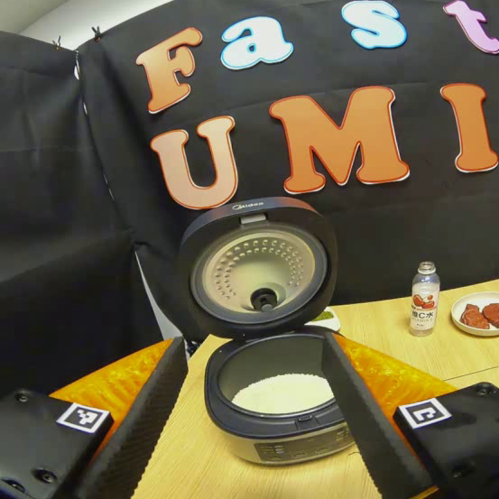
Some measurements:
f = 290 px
1. What would you say the width of the rice cooker lid located at (259, 243) is in meters? Just the number.
0.240
2. Say which is nearer to the lens: the rice cooker lid located at (259, 243) or the small bottle located at (423, 292).
rice cooker lid
